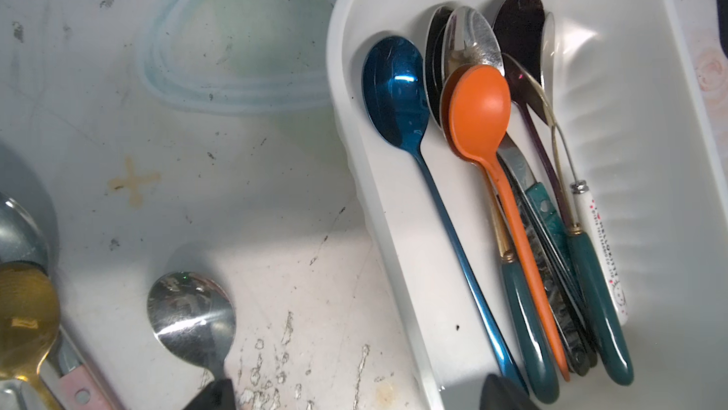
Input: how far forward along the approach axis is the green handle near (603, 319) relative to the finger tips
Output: about 7.1 cm
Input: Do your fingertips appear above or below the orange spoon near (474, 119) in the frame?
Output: below
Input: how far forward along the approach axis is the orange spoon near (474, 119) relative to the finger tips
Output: about 10.8 cm
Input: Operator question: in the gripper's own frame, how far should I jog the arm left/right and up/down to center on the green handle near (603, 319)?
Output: right: 13.5 cm; down: 5.3 cm
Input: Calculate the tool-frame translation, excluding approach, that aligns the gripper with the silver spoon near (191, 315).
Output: left: 7.6 cm; down: 2.8 cm
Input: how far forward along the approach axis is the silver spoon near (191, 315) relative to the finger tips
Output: about 5.0 cm
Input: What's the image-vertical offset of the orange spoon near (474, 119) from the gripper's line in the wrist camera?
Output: up: 4.1 cm
